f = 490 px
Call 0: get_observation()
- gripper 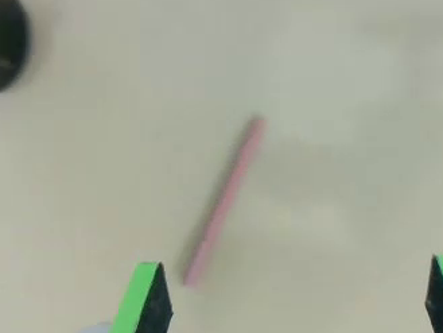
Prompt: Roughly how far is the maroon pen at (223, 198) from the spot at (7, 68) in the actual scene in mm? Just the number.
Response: 182

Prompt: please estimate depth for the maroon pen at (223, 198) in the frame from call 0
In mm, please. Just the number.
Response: 351

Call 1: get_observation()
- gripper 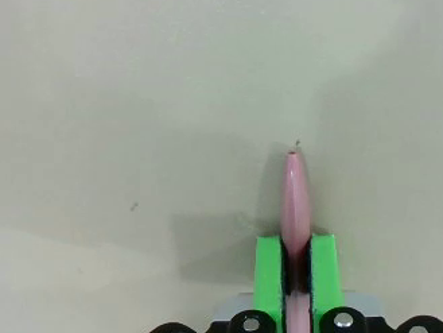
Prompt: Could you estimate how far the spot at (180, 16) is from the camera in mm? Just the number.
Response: 138

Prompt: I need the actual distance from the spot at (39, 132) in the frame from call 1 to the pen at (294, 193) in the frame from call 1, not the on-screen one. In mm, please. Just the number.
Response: 89

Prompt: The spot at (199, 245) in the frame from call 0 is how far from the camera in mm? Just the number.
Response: 361

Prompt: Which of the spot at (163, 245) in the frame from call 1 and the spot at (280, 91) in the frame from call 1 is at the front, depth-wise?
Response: spot at (280, 91) in the frame from call 1

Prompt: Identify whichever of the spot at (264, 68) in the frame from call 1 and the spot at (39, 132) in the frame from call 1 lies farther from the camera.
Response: spot at (39, 132) in the frame from call 1

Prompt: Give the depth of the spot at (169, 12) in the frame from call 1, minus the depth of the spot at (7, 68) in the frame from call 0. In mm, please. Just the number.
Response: -184

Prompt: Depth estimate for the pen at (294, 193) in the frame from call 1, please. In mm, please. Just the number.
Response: 149

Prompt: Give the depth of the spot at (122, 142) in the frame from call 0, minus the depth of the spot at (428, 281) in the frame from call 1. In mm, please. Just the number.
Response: 191

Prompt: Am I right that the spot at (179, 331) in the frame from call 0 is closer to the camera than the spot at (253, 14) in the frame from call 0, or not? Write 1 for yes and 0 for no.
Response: 0

